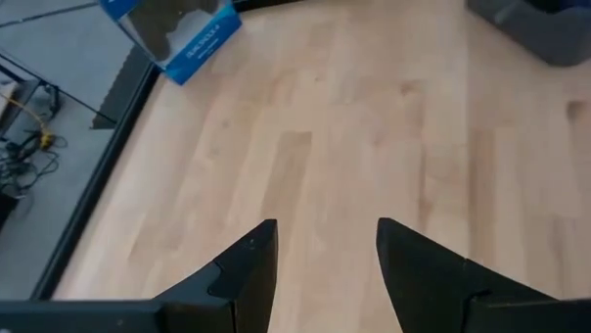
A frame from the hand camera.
How deep is the grey bin located at [564, 35] relative to the fingertips, in the gripper's pointing direction?
Answer: About 257 mm.
Determine if the grey bin located at [564, 35] is positioned left of the end effector.
Answer: No.
From the gripper's perspective, how far above or below its aim is the grey bin located at [564, 35]?
Answer: 84 mm up.
